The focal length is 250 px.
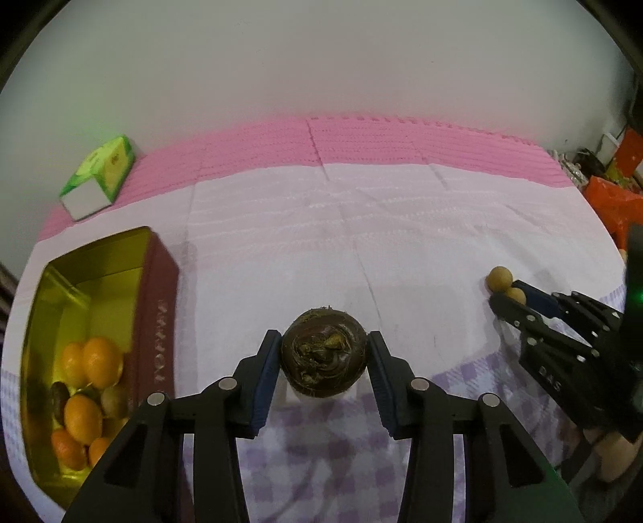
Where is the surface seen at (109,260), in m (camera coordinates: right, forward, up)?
(-0.200, 0.168, 0.011)

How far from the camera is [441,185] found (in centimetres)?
26.3

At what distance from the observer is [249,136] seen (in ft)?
1.045

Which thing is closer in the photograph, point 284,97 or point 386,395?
point 386,395

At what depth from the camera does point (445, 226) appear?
0.224 m

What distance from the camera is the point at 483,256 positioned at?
0.205 metres

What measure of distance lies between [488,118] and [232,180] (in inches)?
20.33

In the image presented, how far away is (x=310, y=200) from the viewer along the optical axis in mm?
238

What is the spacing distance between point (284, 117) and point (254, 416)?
16.00 inches

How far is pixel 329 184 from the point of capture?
0.253 metres

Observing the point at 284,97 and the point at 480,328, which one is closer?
the point at 480,328

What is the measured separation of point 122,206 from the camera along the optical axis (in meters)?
0.247

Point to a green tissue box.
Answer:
(101,177)

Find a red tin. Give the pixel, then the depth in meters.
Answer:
(157, 322), 0.138 meters

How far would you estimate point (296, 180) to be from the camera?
0.838ft

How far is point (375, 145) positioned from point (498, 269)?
0.232 meters

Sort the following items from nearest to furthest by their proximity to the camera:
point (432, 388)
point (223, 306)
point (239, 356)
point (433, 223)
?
point (432, 388)
point (239, 356)
point (223, 306)
point (433, 223)

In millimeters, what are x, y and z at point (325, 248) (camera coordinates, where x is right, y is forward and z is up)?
(3, 206, 20)

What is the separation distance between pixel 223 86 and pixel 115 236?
0.278 meters
